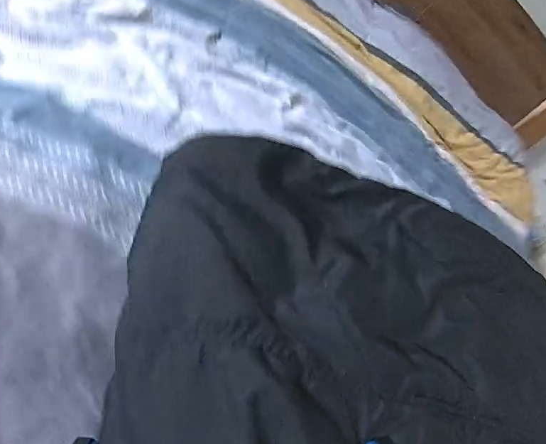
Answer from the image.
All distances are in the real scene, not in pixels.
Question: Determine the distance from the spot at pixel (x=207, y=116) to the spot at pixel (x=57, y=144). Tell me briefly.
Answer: 181 mm or so.

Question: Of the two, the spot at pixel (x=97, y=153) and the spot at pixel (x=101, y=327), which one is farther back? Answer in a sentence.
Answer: The farther one is the spot at pixel (x=97, y=153).

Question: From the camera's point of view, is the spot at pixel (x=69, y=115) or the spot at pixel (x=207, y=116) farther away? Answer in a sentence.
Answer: It's the spot at pixel (x=207, y=116).

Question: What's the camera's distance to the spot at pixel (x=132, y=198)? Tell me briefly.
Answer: Close to 312 mm.

